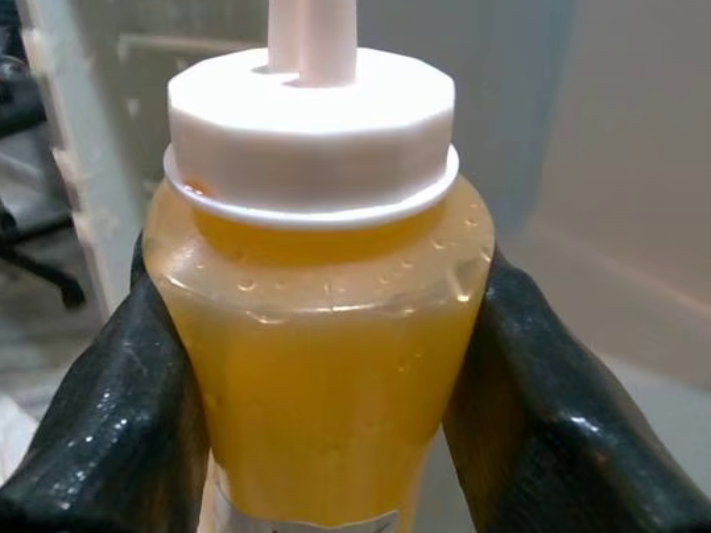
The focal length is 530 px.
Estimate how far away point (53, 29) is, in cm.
52.5
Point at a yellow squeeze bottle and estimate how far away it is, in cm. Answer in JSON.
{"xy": [319, 238], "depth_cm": 5.7}
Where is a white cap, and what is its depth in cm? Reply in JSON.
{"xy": [325, 136], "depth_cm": 5.4}
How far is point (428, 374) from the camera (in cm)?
6.3
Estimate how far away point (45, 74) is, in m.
0.539
